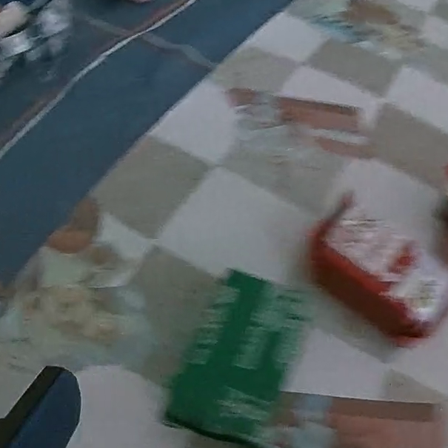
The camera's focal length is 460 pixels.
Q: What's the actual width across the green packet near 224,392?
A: 4.0 cm
